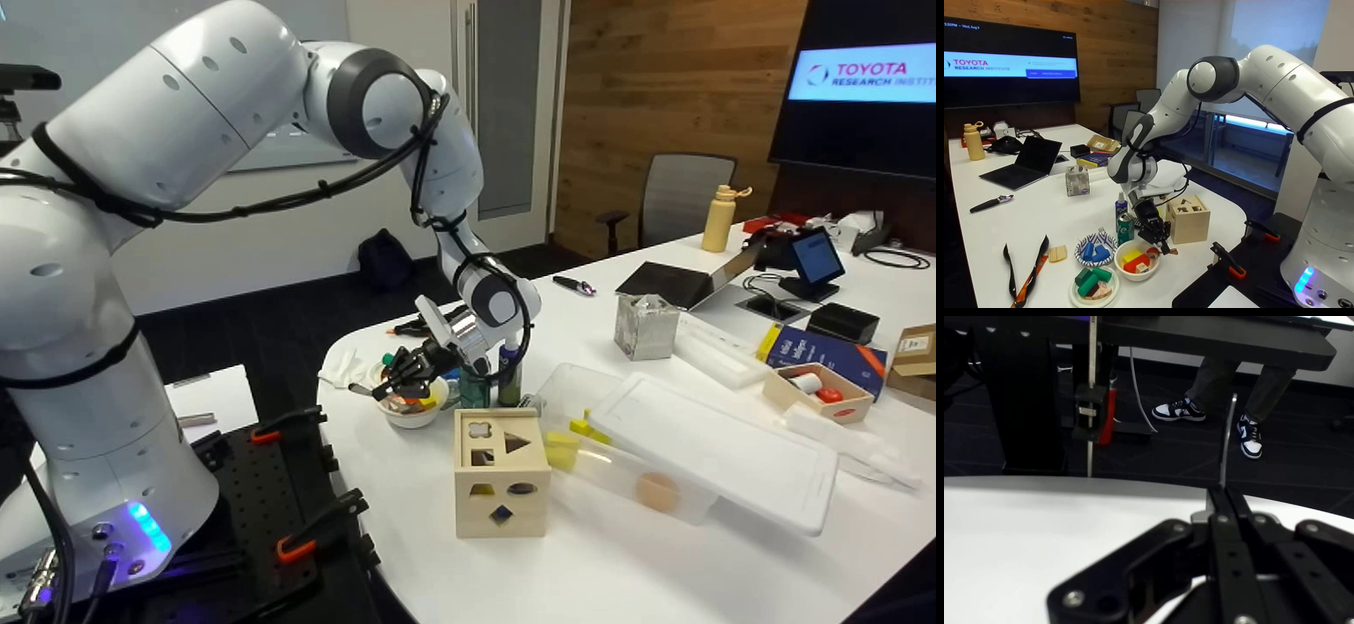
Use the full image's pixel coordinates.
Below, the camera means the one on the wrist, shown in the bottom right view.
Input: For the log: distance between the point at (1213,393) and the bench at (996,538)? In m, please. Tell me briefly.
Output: I get 1.27 metres.
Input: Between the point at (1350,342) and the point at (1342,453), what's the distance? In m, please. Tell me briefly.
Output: 0.75 metres
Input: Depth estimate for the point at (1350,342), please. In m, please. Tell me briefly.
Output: Maybe 1.90 metres.
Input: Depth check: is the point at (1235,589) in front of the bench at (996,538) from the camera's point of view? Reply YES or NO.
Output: YES.
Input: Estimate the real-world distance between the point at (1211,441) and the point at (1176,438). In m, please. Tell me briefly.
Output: About 0.18 metres, straight-line.
